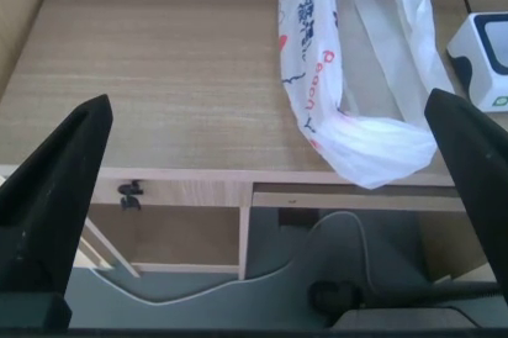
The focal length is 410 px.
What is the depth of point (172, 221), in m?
1.01
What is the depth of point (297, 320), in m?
0.99
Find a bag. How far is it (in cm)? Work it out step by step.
Position in the image: (361, 65)
Edges: (284, 85), (435, 45)
Size in pixels = sqrt((435 - 284)^2 + (85 - 45)^2) = 156 px
True size: about 18.4 cm
Distance from the camera = focal length * true size / size in pixels = 410 * 18.4 / 156 = 48.4 cm
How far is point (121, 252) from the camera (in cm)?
87.0
